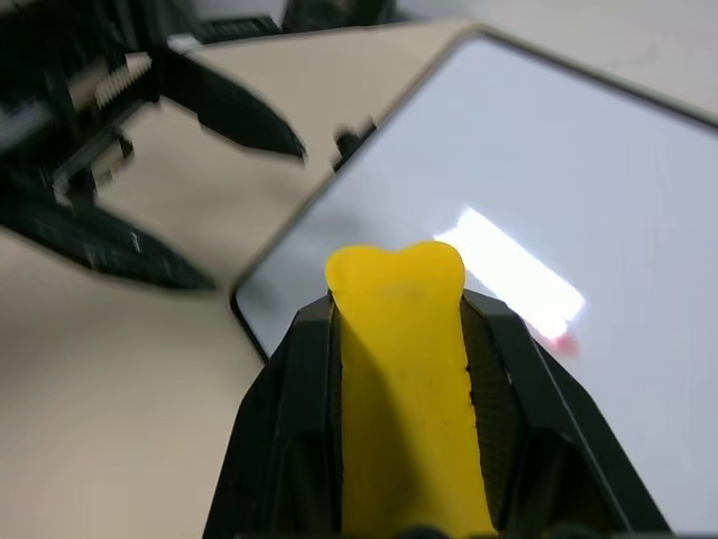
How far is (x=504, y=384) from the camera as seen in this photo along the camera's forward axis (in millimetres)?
69

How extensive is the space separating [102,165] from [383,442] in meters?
0.153

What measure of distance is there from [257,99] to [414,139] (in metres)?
0.083

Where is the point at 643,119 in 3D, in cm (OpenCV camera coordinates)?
(12.1, -6.3, 18.3)

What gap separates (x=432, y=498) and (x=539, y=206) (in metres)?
0.147

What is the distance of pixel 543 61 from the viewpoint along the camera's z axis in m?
0.212

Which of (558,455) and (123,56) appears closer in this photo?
(558,455)

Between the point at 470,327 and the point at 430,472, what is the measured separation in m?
0.028

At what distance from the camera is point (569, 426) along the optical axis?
6.1 centimetres

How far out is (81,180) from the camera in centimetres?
15.6

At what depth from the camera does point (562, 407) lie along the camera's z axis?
0.063 meters

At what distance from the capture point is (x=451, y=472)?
0.079 metres

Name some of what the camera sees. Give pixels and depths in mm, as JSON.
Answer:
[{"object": "eraser", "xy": [405, 382], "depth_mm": 86}]

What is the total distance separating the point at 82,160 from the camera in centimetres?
15.2

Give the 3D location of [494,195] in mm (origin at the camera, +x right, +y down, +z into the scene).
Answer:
(63, -33, 199)

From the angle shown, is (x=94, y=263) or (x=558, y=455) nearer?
(x=558, y=455)

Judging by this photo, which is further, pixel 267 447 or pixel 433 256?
pixel 433 256

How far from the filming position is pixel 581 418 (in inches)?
2.46
